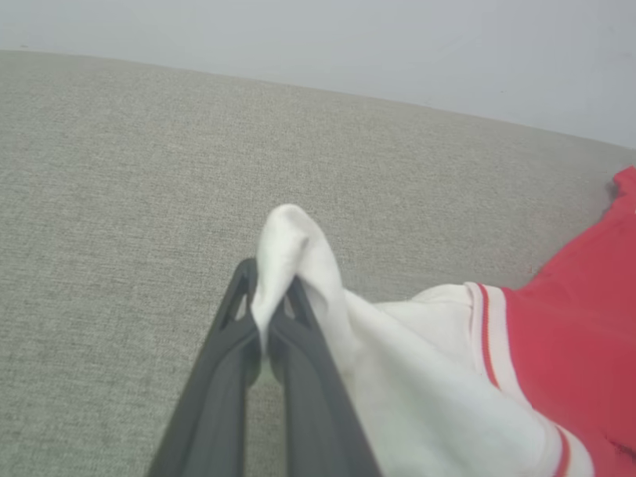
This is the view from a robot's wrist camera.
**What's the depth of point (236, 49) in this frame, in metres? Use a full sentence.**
Point (236, 49) lies at roughly 0.561 metres from the camera.

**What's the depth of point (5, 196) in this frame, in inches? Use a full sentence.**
In this image, the depth of point (5, 196) is roughly 7.7 inches.

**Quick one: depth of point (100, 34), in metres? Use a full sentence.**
The depth of point (100, 34) is 0.528 metres.

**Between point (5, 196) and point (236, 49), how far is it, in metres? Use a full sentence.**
The distance of point (236, 49) from point (5, 196) is about 0.452 metres.

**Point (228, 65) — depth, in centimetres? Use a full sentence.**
In this image, the depth of point (228, 65) is roughly 57.3 centimetres.

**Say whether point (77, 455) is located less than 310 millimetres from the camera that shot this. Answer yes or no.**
yes

